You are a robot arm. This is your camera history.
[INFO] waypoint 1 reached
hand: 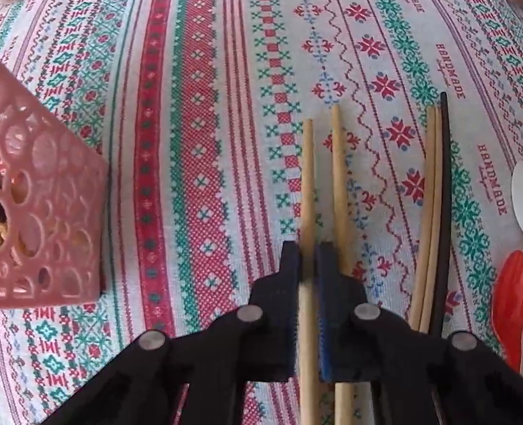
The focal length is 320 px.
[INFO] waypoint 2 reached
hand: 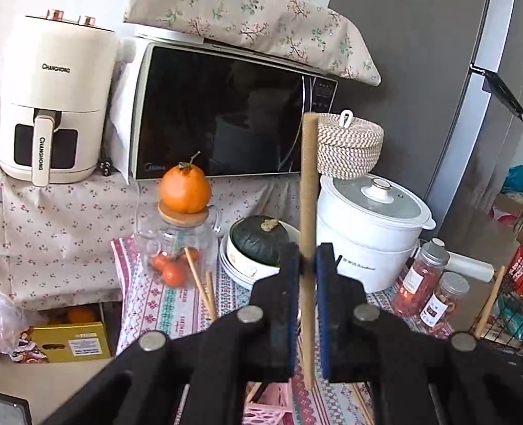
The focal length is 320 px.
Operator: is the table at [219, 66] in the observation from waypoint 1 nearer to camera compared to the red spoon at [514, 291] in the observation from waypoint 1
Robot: No
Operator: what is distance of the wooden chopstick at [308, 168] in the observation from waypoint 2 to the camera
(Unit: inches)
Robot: Around 5.4 inches
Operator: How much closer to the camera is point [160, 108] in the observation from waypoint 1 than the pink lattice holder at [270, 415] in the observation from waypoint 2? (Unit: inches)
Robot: 5.0 inches
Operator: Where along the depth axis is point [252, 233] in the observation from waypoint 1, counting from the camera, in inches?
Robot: Around 5.2 inches
